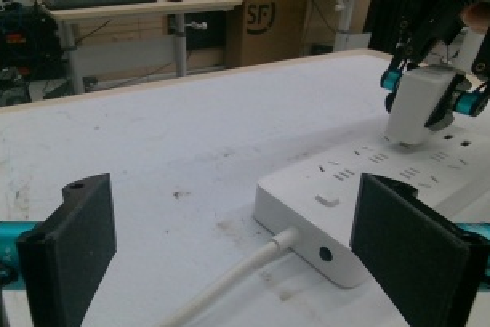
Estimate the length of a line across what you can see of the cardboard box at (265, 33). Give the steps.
Physical span ≈ 60.0 cm
Edge pixels: (228, 33), (301, 33)
Apparent span = 301 - 228 = 73 px
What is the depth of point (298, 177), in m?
0.246
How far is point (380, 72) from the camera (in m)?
0.546
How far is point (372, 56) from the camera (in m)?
0.624
